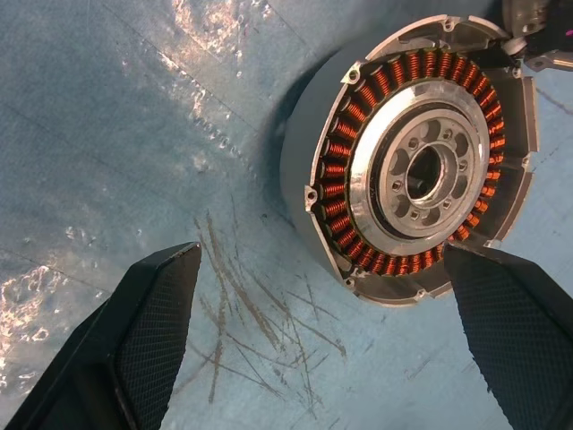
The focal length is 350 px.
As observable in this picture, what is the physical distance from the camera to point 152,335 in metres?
0.070

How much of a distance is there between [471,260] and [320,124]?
0.176ft

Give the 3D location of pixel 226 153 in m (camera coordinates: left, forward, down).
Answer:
(0.019, 0.119, -0.021)

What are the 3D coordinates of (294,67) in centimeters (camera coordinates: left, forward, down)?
(-0.4, 11.8, -4.9)

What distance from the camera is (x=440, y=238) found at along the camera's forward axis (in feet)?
0.437

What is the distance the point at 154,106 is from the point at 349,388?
16.5 centimetres

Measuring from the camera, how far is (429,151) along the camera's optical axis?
124 millimetres

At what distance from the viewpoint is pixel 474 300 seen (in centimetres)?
8.8

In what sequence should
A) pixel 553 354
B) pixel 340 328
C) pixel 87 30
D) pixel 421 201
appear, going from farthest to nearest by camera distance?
pixel 340 328 → pixel 421 201 → pixel 87 30 → pixel 553 354

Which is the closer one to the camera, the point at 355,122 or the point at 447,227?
the point at 355,122

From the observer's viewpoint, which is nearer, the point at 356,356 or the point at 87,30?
the point at 87,30

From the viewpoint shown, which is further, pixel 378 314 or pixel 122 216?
pixel 378 314

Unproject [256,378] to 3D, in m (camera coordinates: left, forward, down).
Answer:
(0.012, 0.157, 0.073)

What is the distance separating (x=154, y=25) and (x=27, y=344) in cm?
10.8

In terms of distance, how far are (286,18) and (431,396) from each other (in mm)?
225

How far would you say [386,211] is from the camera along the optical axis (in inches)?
4.63

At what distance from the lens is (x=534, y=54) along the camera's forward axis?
0.368ft

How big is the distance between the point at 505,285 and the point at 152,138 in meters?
0.101

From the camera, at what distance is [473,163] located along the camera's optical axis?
0.126 m

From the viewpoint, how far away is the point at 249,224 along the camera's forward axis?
0.429 feet

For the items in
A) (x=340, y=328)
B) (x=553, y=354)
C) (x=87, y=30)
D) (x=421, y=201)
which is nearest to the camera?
(x=553, y=354)

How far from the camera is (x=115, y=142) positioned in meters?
0.105

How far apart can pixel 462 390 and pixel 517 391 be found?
19.3 cm
